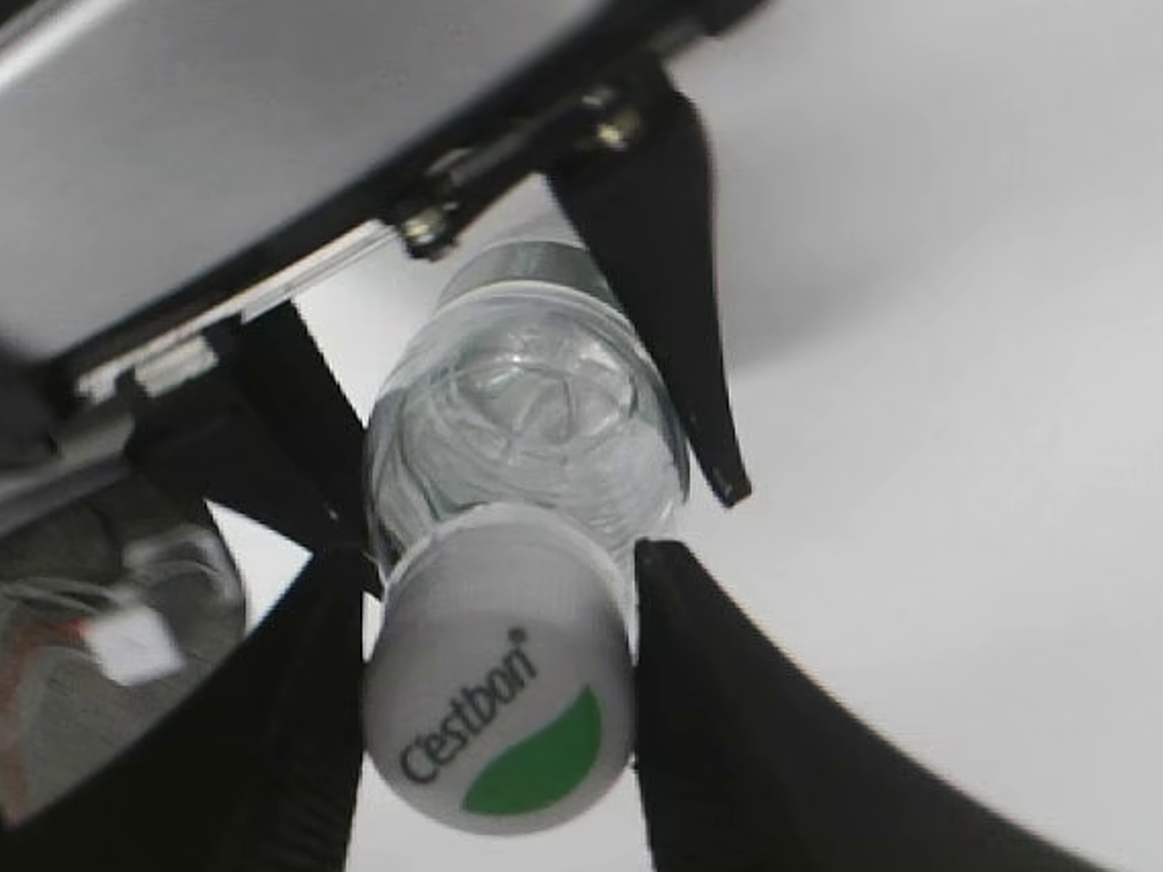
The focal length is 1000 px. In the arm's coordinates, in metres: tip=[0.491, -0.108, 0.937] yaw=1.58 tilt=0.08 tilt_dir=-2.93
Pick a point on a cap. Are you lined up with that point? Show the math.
Cap: pixel (502, 701)
Going straight down, the gripper lands at: (503, 623)
Gap right in the image ≈ 0.000 m
Gap up in the image ≈ 0.001 m
Image right, in the arm's axes = (cos(yaw), sin(yaw)) = (cos(1.58), sin(1.58)) = (-0.009, 1.000)
Image up, in the arm's axes = (-sin(yaw), cos(yaw)) = (-1.000, -0.009)
Move = gap right × image right + gap up × image up = 0.000 × (-0.009, 1.000) + 0.001 × (-1.000, -0.009) = (-0.001, 0.000) m
Goal = tip + move = (0.491, -0.108) + (-0.001, 0.000) = (0.490, -0.108) m
Length of the move = √((-0.001)² + 0.000²) = 0.001 m
Lined up (within 0.02 m)? 0.001 < 0.02, so yes
